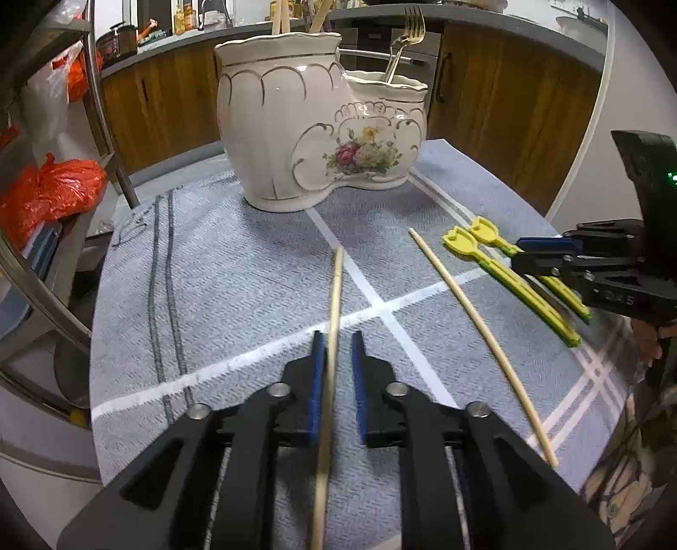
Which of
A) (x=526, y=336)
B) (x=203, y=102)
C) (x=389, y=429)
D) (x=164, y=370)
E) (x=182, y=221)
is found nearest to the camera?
(x=389, y=429)

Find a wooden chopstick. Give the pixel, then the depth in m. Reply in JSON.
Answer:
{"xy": [337, 296], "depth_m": 0.149}

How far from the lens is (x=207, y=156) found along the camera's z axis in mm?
1315

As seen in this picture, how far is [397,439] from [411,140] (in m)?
0.198

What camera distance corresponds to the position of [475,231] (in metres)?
0.187

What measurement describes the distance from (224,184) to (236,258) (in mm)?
100

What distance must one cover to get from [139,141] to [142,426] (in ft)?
5.158

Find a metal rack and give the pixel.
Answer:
[97,106]

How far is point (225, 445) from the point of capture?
0.064m

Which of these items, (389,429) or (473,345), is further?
(473,345)

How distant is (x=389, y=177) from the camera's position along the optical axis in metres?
0.208

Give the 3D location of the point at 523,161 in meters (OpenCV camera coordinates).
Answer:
(0.403, -0.248, 0.410)

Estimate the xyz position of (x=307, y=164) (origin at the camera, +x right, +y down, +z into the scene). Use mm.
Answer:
(-19, -75, 161)

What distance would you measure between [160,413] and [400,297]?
0.150m

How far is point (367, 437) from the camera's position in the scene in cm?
6.5

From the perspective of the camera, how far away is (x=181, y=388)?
0.108 m

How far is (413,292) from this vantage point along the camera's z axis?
0.154m

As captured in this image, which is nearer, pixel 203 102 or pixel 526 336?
pixel 526 336

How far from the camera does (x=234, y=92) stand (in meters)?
0.118

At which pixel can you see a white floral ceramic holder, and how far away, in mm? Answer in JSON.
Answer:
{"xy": [288, 127], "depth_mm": 135}
